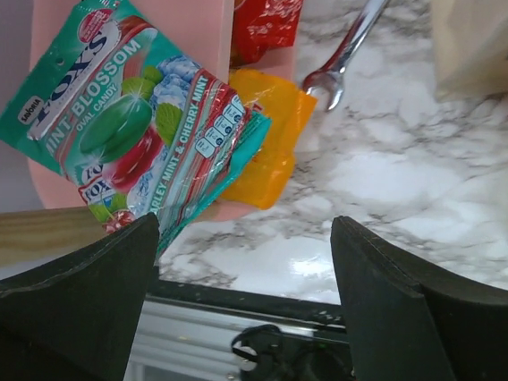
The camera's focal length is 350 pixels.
If the picture were gradually cropped from its left side, which of the yellow packet at (274,96) or the candy packet at (117,111) would survive longer?
the yellow packet
Listing them right to left as the camera sees them, which should I name first, the yellow packet at (274,96) or the candy packet at (117,111)?
the yellow packet
For an observer way out past the candy packet at (117,111) and the yellow packet at (274,96), facing the camera, which would be the foreground object, the yellow packet at (274,96) or the candy packet at (117,111)?
the yellow packet
If the camera moved only as far as the yellow packet at (274,96) is away, would it still fall short of the candy packet at (117,111)?
no
